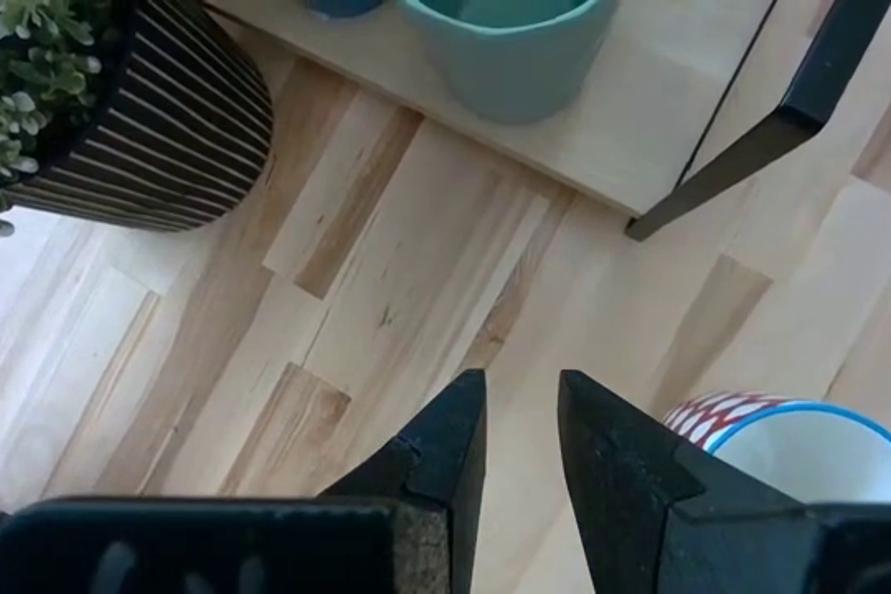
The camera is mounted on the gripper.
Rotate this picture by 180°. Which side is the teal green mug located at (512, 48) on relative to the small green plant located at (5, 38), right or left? left
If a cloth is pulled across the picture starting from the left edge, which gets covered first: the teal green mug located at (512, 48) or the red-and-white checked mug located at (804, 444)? the teal green mug
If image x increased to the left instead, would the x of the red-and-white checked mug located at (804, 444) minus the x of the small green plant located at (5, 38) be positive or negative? negative
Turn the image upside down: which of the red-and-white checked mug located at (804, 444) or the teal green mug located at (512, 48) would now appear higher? the red-and-white checked mug
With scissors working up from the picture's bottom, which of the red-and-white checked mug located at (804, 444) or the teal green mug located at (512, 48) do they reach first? the red-and-white checked mug
